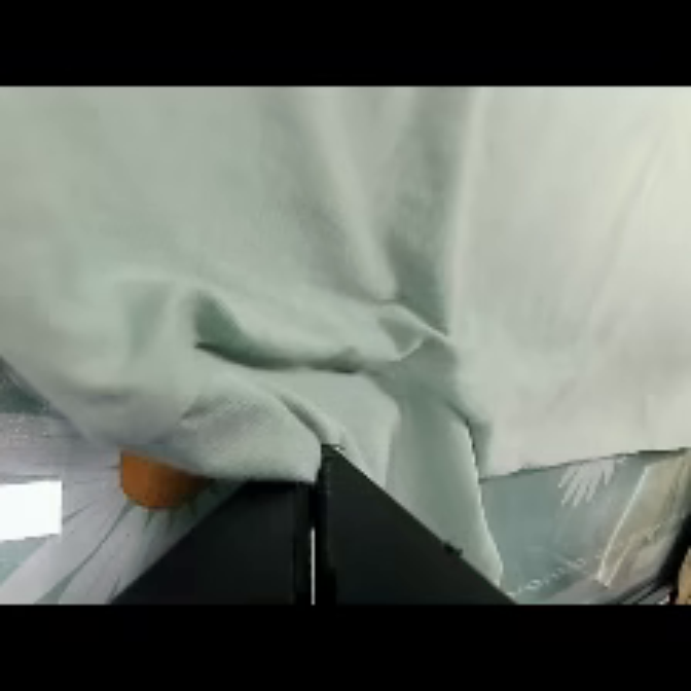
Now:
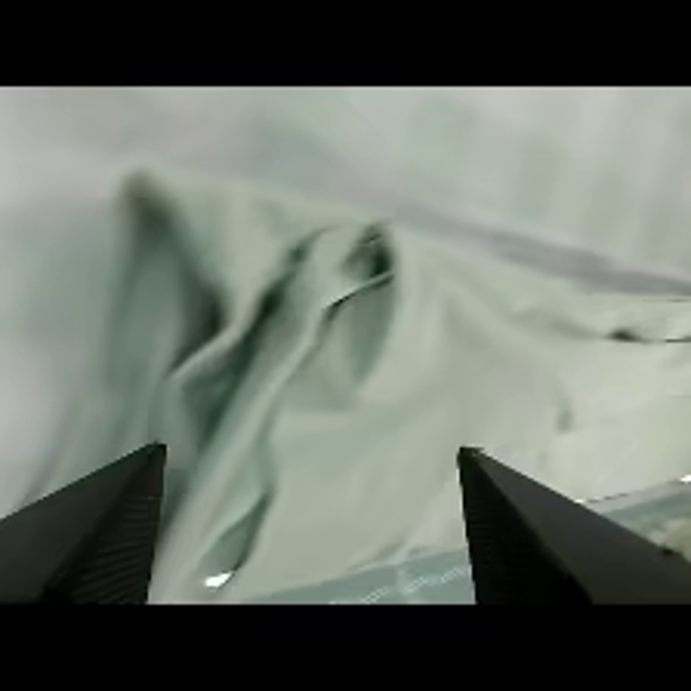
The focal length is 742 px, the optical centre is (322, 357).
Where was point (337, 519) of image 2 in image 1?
out of view
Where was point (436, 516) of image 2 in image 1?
out of view
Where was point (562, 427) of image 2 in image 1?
out of view
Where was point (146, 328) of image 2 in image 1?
out of view
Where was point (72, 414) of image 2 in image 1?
out of view
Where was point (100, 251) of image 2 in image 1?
out of view
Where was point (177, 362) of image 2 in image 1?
out of view
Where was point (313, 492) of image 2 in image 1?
out of view
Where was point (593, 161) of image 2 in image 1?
out of view
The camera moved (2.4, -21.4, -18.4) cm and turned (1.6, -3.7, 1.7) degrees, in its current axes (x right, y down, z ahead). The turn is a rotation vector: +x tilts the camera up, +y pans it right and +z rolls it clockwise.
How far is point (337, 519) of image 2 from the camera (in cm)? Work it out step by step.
Match in image 1: out of view, so can't triangulate
Depth by eye ≈ 35.4 cm
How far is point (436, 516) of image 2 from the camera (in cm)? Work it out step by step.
Match in image 1: out of view, so can't triangulate
Depth by eye ≈ 41.4 cm
